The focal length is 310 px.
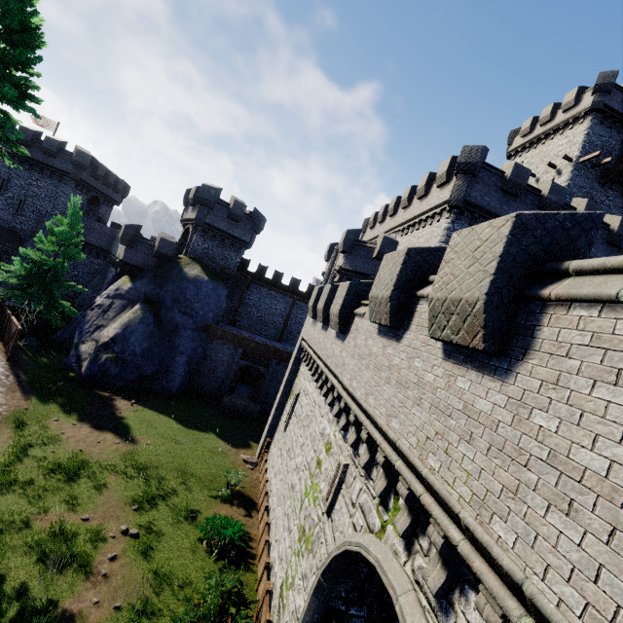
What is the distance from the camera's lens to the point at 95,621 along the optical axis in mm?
8578

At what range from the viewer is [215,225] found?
29203 millimetres

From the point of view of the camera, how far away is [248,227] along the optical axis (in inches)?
1227

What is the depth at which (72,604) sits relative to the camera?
8758mm

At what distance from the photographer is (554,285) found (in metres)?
3.60

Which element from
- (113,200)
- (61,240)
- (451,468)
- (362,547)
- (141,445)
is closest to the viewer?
(451,468)

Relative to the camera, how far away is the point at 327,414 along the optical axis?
11.2m

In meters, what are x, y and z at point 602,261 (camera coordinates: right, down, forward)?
(3.00, -0.52, 3.21)

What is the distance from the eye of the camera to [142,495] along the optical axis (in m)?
13.5

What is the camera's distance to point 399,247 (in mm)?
27531

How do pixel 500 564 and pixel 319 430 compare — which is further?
pixel 319 430

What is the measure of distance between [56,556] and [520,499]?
12196mm

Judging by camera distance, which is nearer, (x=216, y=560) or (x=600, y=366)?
(x=600, y=366)

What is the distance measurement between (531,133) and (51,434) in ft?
161

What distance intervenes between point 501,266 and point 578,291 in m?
0.86

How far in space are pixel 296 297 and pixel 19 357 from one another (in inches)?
891

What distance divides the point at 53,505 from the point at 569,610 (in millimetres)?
15493

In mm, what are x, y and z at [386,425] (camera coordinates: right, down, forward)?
(1452, 2202, 5996)

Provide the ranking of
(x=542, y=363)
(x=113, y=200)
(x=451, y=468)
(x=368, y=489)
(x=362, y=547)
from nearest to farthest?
(x=542, y=363) < (x=451, y=468) < (x=362, y=547) < (x=368, y=489) < (x=113, y=200)

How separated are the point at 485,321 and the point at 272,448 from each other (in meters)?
17.3

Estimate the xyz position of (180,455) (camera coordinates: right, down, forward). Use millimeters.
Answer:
(-7165, 7858, 17047)

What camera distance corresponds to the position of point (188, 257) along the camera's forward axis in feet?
94.6

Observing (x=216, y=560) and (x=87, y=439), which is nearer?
(x=216, y=560)
